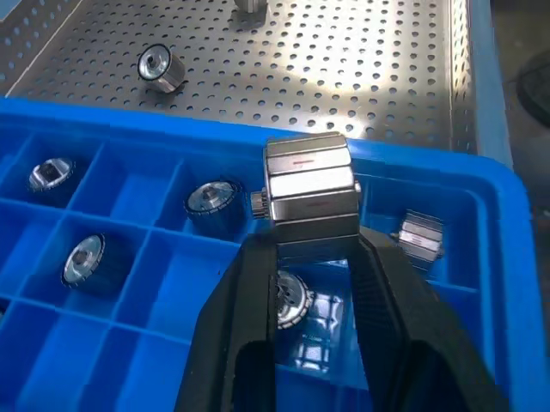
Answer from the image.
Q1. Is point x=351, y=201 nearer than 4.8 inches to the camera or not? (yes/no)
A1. yes

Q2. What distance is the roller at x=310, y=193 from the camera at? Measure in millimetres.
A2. 80

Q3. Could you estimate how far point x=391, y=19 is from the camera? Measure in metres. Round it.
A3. 0.32

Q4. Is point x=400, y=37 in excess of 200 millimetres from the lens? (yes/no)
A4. yes

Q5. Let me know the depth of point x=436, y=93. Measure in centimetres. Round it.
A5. 27

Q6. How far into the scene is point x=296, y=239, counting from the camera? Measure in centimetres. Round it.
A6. 9

